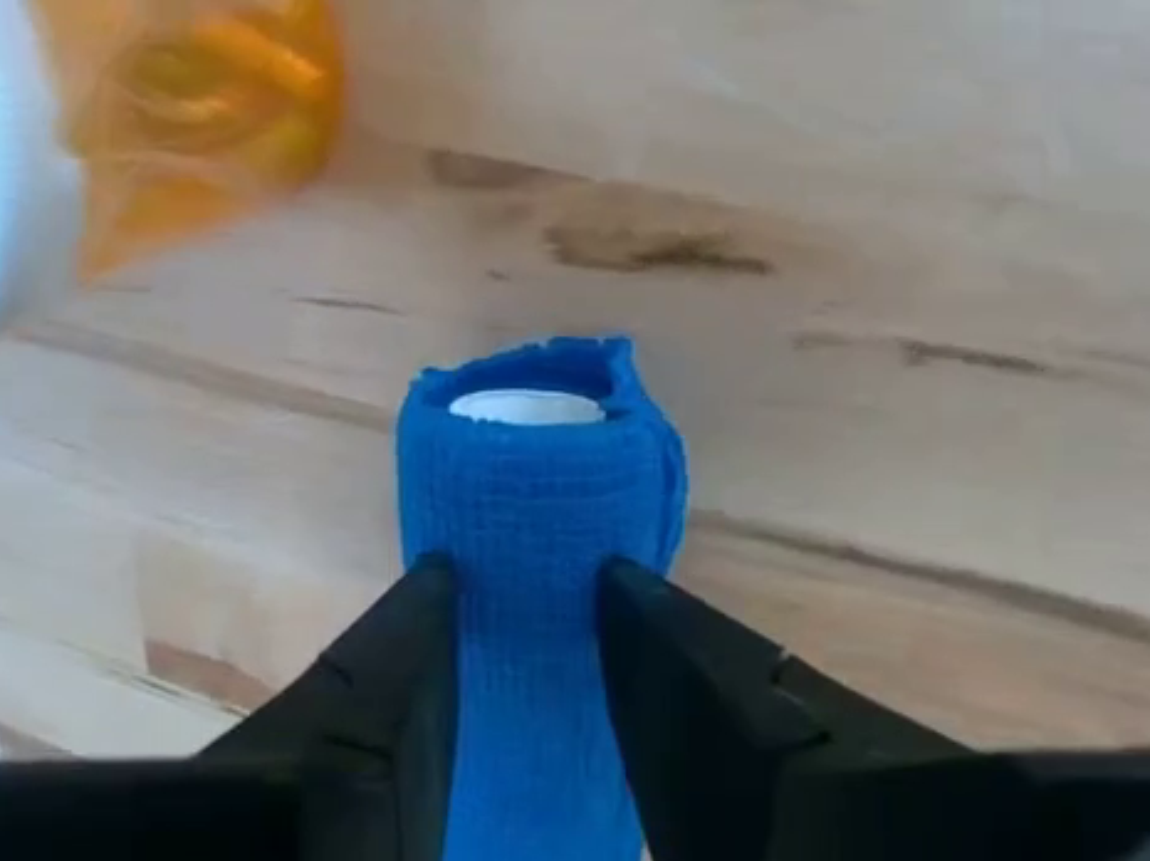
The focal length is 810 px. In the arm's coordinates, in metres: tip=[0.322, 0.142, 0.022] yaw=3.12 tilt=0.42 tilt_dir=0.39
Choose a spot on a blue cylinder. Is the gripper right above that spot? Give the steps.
Blue cylinder: pixel (537, 535)
Going straight down, the gripper lands at: (543, 587)
Error right in the picture ≈ 0.000 m
Error up in the picture ≈ 0.009 m
Picture right, in the arm's axes = (cos(yaw), sin(yaw)) = (cos(3.12), sin(3.12)) = (-1.000, 0.022)
Picture up, in the arm's axes = (-sin(yaw), cos(yaw)) = (-0.022, -1.000)
Move = error right · picture right + error up · picture up = 0.000 · (-1.000, 0.022) + 0.009 · (-0.022, -1.000) = (0.000, -0.009) m
New position = tip + move = (0.322, 0.142) + (0.000, -0.009) = (0.322, 0.133) m
Length of the move = √(0.000² + (-0.009)²) = 0.009 m
Lined up (within 0.02 m)? 0.009 < 0.02, so yes
